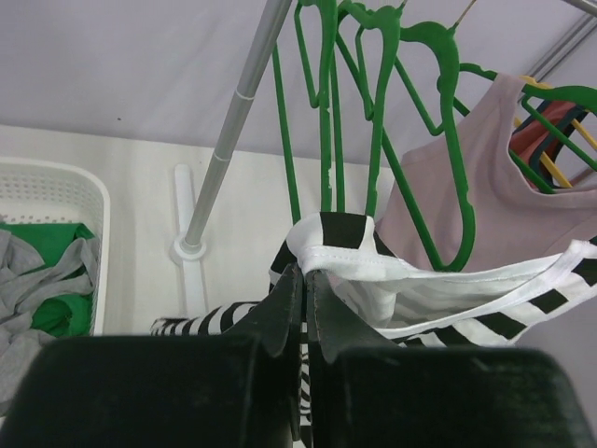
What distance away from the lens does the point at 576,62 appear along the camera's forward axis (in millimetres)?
790

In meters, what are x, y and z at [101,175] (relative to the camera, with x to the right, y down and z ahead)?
(-0.370, -0.091, 0.662)

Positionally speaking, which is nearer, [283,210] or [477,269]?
[477,269]

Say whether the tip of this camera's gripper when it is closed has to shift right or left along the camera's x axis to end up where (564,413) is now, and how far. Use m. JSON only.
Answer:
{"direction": "right", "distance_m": 0.021}

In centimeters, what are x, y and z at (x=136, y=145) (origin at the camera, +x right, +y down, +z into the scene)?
(-33.5, -16.0, 72.9)

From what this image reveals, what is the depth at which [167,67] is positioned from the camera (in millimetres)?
637

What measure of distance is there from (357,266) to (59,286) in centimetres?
49.3

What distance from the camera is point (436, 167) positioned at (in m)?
0.622

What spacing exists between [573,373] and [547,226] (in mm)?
446

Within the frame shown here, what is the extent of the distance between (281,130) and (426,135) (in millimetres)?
402

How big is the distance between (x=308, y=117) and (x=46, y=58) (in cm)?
48.3

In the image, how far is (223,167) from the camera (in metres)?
0.462

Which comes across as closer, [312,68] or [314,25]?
[314,25]

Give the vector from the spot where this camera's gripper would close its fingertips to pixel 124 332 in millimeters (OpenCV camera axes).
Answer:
(-264, 140, 383)

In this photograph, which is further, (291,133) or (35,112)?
(291,133)

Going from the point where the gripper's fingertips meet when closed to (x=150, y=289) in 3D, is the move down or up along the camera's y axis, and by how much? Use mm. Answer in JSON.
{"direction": "down", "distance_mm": 85}

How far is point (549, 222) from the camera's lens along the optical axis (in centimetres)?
52.0

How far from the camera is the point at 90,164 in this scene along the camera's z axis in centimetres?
66.5

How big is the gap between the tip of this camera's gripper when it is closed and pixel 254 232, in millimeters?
582

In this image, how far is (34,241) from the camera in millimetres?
525

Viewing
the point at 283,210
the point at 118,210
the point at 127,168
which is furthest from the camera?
the point at 283,210

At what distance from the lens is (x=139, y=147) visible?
72.9 centimetres

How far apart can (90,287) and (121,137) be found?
1.148 ft

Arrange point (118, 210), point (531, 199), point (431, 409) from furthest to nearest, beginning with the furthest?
point (118, 210) > point (531, 199) > point (431, 409)

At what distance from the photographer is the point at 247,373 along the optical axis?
37 mm

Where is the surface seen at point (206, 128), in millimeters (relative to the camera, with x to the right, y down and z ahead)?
(-204, -203, 768)

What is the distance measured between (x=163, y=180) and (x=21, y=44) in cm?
29.2
